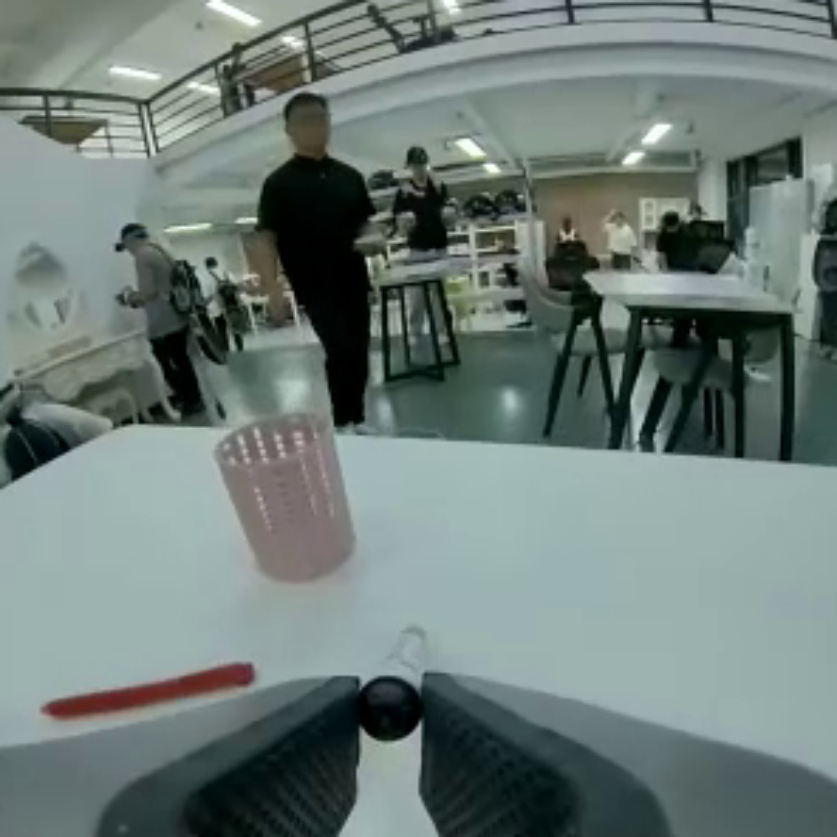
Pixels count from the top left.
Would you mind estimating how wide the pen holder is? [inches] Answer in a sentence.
I'd put it at 3.2 inches.
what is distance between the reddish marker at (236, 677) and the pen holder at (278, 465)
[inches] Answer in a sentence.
It comes to 5.3 inches.
